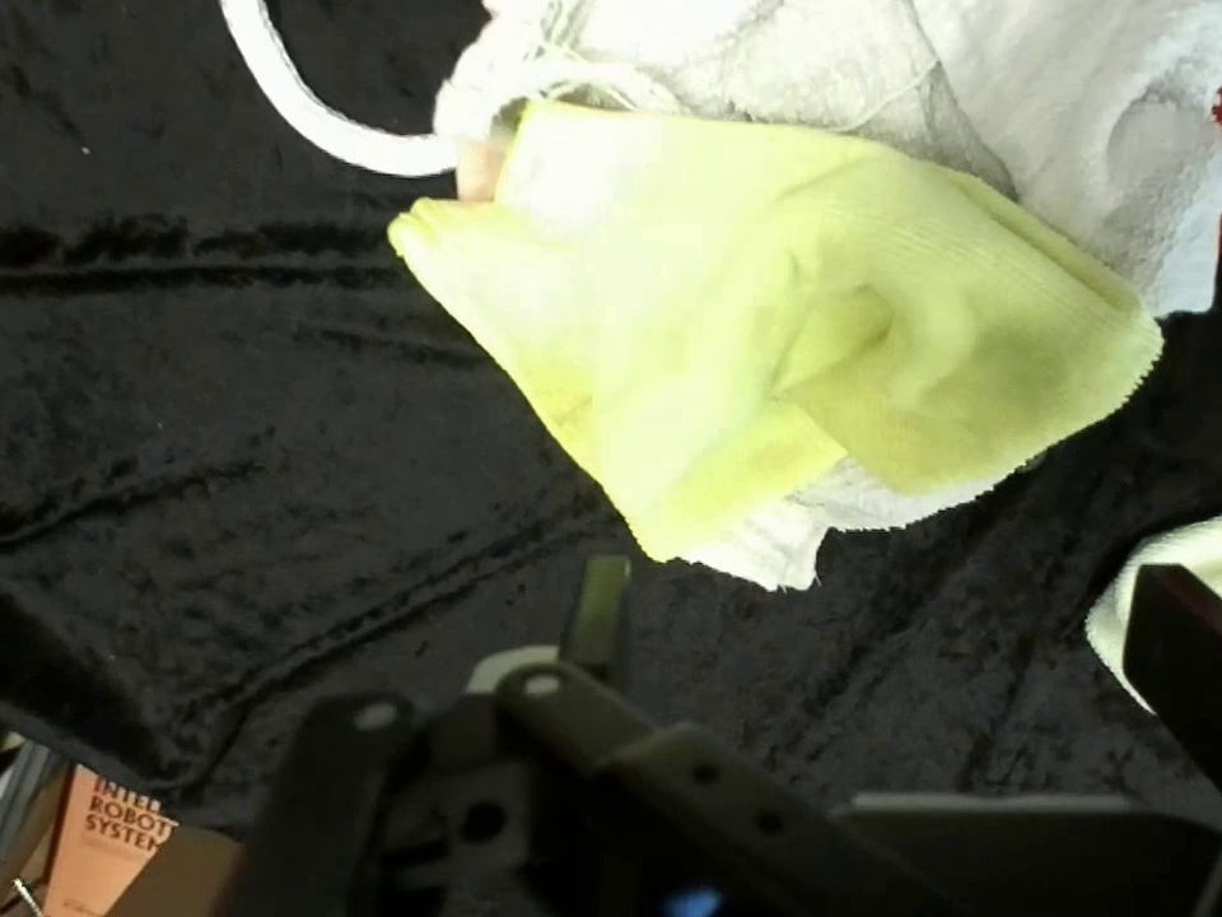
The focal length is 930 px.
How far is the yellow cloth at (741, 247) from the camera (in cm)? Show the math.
Actual span ≈ 12.7 cm
Edges: (630, 114), (943, 486)
Span in the image = √((943 - 630)² + (486 - 114)²) = 486 px
Depth = focal length × actual span / span in the image = 930 × 12.7 / 486 = 24.3 cm
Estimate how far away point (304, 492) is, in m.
0.393
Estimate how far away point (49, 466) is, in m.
0.399
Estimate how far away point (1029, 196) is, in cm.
20.9
